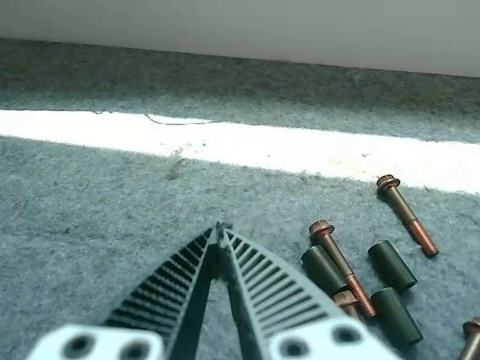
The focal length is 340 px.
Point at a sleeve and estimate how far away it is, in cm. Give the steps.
Pixel: (391, 264)
Endpoints: (379, 275), (402, 259)
Size in pixels = √((402 − 379)² + (275 − 259)²) = 28 px
Actual size ≈ 2.0 cm
Depth = focal length × actual size / size in pixels = 340 × 2.0 / 28 = 24.3 cm
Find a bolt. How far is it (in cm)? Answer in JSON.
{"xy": [341, 259], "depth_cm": 24.3}
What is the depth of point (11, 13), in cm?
43.2
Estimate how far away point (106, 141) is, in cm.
32.7
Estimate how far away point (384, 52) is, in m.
0.436
